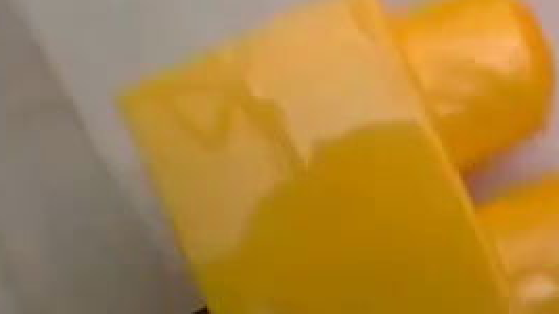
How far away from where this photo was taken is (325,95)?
0.087m

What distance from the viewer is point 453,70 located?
9.0cm

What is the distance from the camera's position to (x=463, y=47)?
9.0 centimetres

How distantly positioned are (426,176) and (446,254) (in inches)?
0.40

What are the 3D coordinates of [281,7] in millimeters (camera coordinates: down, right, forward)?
(-27, 1, 126)

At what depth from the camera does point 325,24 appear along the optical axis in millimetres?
89

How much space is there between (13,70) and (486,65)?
87 mm

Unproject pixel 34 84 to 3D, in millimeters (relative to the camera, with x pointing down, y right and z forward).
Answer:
(-13, -44, 132)

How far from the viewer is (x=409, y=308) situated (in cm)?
8.3

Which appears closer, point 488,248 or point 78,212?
point 488,248

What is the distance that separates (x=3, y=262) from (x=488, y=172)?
90mm

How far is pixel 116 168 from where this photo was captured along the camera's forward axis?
0.128 metres

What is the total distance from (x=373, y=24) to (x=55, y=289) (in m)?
0.078

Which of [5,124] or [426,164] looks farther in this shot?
[5,124]

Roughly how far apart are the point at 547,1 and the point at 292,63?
0.187 feet

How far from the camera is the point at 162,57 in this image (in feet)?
0.422

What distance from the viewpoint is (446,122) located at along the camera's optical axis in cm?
9.0

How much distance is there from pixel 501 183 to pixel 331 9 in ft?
0.159

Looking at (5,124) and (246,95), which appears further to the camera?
(5,124)

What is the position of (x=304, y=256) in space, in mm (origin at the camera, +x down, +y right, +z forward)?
(13, 3, 85)

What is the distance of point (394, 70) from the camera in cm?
8.6
